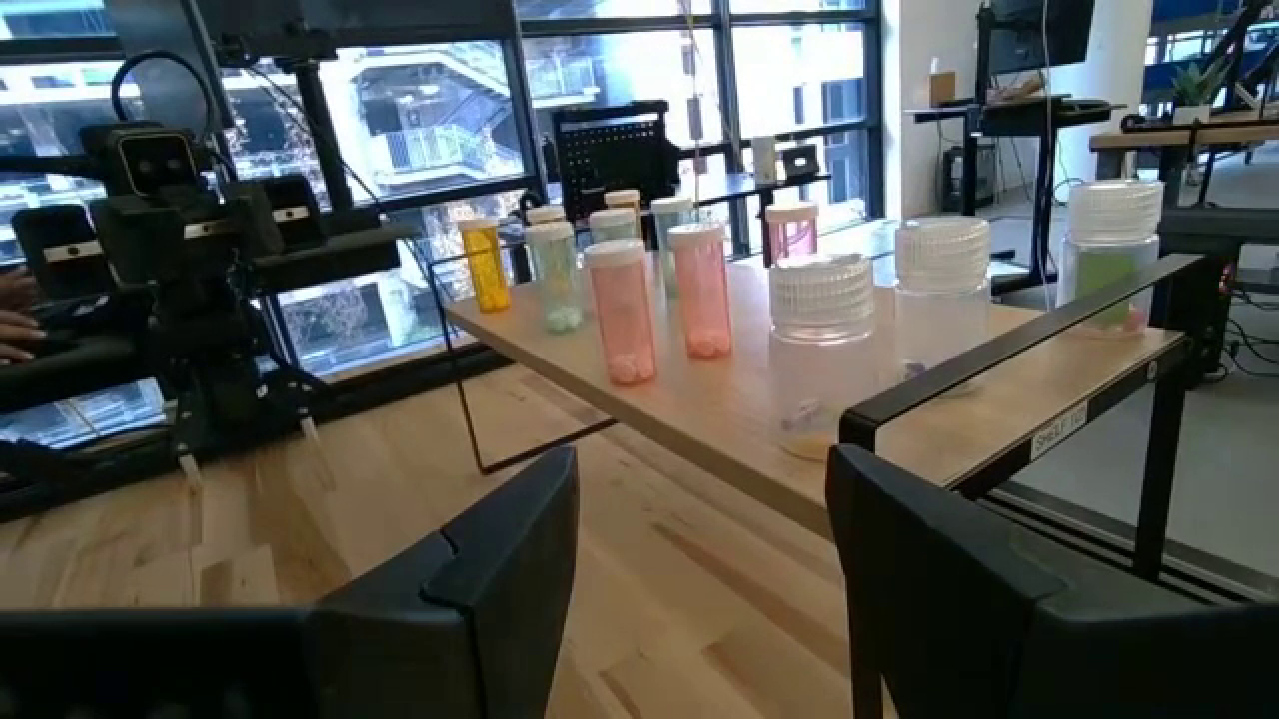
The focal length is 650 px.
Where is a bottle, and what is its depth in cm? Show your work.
Pixel: (700, 240)
Edges: (697, 224), (705, 357)
Size in pixels = √((705 − 697)² + (357 − 224)²) = 133 px
Actual size ≈ 6.4 cm
Distance from the camera = focal length × actual size / size in pixels = 650 × 6.4 / 133 = 31.3 cm
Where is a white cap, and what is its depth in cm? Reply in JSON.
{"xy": [788, 210], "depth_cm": 31.8}
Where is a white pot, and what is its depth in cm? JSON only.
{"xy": [1188, 112], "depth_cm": 234.2}
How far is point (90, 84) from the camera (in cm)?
271.8
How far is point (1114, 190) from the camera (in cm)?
25.6
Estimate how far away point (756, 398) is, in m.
0.262
